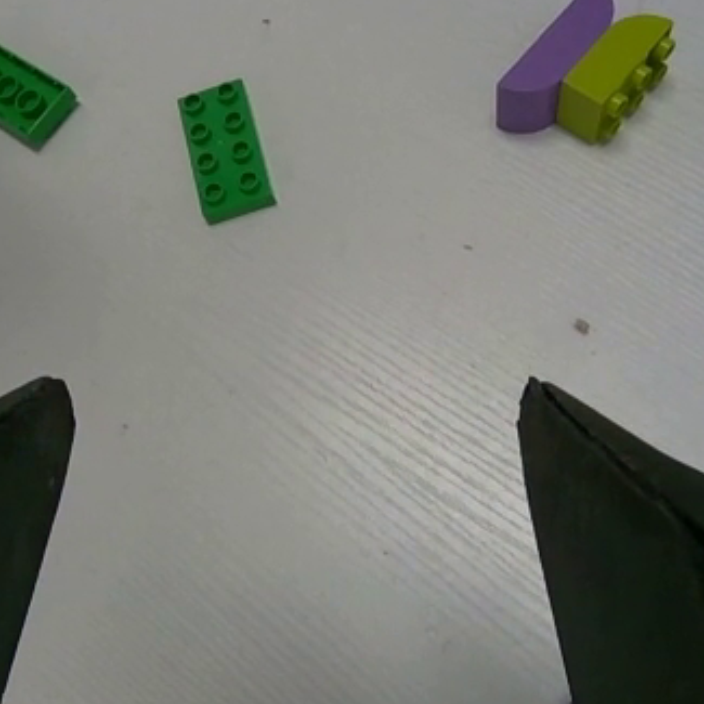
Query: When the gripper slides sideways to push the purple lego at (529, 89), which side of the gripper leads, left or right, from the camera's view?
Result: right
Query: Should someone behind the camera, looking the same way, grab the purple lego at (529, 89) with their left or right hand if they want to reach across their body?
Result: left
